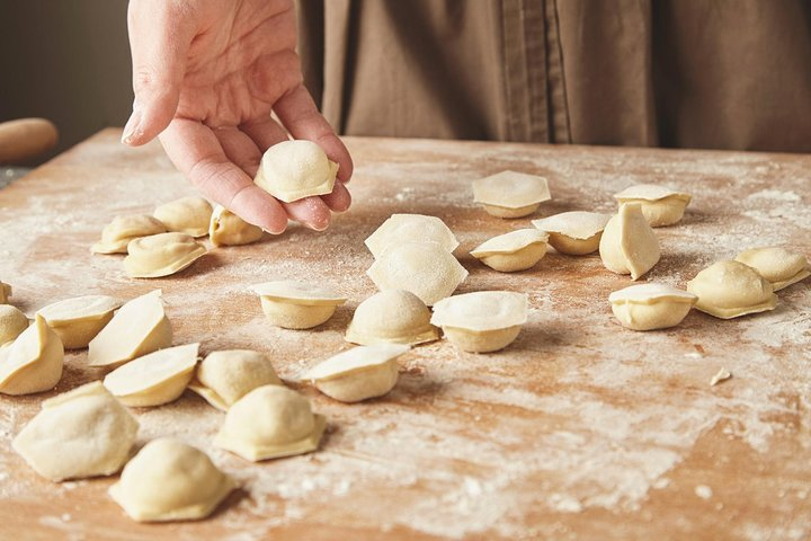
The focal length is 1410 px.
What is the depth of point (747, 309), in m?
0.539
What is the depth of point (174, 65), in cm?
57.7
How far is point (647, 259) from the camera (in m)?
0.582
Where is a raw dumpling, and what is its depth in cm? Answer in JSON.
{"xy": [78, 435], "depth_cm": 45.1}
